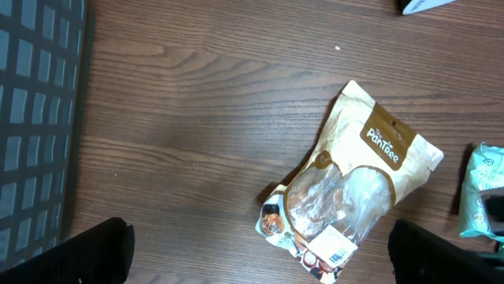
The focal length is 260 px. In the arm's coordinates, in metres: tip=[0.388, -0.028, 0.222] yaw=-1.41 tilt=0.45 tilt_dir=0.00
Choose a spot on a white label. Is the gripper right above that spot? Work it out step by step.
White label: pixel (333, 248)
Where the gripper would land: (240, 167)
Error right in the picture ≈ 0.111 m
Error up in the picture ≈ -0.093 m
Picture right, in the arm's axes = (cos(yaw), sin(yaw)) = (cos(-1.41), sin(-1.41)) = (0.160, -0.987)
Picture up, in the arm's axes = (-sin(yaw), cos(yaw)) = (0.987, 0.160)
Move = error right × picture right + error up × picture up = 0.111 × (0.160, -0.987) + (-0.093) × (0.987, 0.160) = (-0.074, -0.124) m
Target = tip + move = (0.388, -0.028) + (-0.074, -0.124) = (0.314, -0.152) m
Length of the move = √((-0.074)² + (-0.124)²) = 0.144 m
Lined up (within 0.02 m)? 0.144 ≥ 0.02, so no
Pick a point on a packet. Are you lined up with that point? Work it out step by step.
Packet: pixel (373, 160)
Where the gripper would land: (240, 167)
Error right in the picture ≈ 0.160 m
Error up in the picture ≈ 0.012 m
Picture right, in the arm's axes = (cos(yaw), sin(yaw)) = (cos(-1.41), sin(-1.41)) = (0.160, -0.987)
Picture up, in the arm's axes = (-sin(yaw), cos(yaw)) = (0.987, 0.160)
Move = error right × picture right + error up × picture up = 0.160 × (0.160, -0.987) + 0.012 × (0.987, 0.160) = (0.037, -0.156) m
Target = tip + move = (0.388, -0.028) + (0.037, -0.156) = (0.425, -0.184) m
Length of the move = √(0.037² + (-0.156)²) = 0.160 m
Lined up (within 0.02 m)? 0.160 ≥ 0.02, so no
